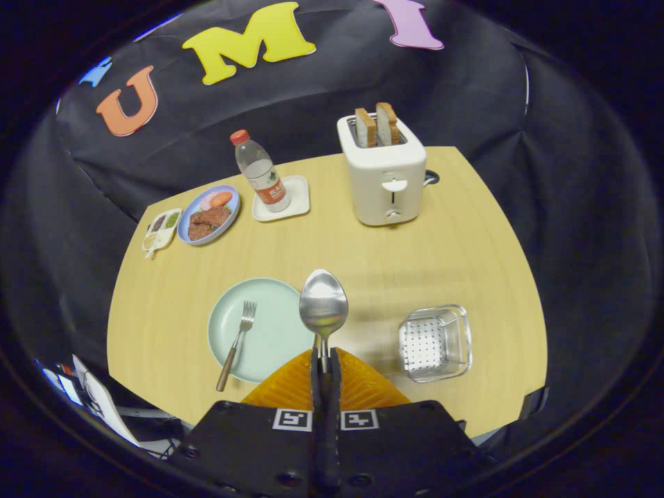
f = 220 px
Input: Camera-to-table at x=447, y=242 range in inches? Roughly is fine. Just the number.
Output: 15
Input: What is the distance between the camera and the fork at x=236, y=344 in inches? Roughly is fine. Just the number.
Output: 12
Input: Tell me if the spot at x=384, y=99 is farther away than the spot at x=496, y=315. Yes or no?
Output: yes
